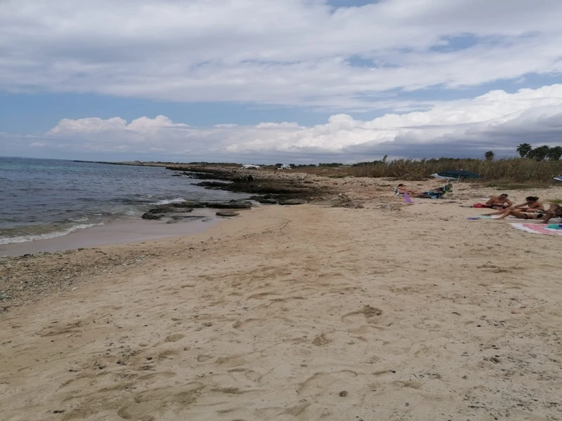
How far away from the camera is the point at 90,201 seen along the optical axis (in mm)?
17797

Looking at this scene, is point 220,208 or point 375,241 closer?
point 375,241

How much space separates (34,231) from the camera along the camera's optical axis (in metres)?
10.4

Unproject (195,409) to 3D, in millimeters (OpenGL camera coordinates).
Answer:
(-582, -1358, -2529)

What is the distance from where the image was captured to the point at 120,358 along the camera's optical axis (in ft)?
10.9

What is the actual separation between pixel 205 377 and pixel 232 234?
7420 mm

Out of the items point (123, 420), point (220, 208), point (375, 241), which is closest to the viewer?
point (123, 420)

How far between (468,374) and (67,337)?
381 centimetres

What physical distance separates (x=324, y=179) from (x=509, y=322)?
33402 millimetres

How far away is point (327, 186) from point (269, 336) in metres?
25.3

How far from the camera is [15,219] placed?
11875 mm

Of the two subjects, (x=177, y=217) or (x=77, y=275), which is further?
(x=177, y=217)

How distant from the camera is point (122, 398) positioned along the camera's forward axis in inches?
107

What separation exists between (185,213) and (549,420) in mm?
13751

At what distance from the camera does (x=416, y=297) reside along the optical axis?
4344 millimetres

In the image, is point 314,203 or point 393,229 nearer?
point 393,229

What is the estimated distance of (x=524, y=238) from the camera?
727 cm

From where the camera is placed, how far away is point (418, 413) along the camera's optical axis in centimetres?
234

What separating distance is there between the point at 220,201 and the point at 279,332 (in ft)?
54.2

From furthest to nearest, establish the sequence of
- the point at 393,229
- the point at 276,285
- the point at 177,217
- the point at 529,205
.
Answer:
the point at 177,217, the point at 529,205, the point at 393,229, the point at 276,285

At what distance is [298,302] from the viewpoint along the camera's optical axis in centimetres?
441

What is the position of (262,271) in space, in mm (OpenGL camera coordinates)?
(-291, -949, -5793)

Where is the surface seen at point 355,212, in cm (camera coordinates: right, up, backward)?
(258, -9, -1293)
